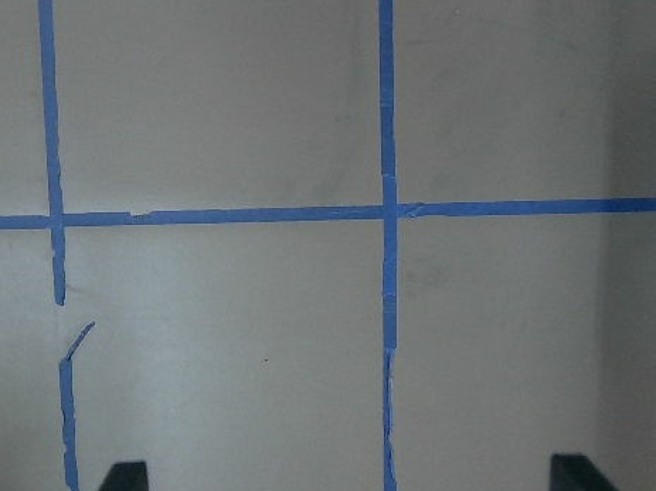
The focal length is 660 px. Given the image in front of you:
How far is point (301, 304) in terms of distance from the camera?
0.492 meters

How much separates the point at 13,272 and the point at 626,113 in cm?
46.3

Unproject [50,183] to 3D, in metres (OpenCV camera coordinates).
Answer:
(-0.205, -0.046, 0.476)

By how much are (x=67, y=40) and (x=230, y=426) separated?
310 millimetres

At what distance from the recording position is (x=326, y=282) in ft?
1.608

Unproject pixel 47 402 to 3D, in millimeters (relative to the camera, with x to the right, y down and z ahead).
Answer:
(-215, 121, 497)

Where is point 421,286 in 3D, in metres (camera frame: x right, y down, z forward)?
(0.069, 0.030, 0.492)

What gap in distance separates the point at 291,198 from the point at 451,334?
0.156 m

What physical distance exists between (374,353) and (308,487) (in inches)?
4.63

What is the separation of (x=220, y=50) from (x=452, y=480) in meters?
0.366

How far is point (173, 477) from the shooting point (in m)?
0.507

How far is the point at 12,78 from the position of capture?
466mm

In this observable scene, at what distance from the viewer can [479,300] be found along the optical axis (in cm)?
49.5

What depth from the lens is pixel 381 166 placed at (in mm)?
480

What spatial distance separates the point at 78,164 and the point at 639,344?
17.15 inches

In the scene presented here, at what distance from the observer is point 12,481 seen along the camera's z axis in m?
0.504

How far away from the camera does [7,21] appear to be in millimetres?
461

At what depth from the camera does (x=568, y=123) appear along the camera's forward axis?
479 mm

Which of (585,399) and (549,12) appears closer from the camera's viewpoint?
(549,12)

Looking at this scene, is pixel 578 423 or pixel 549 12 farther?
pixel 578 423
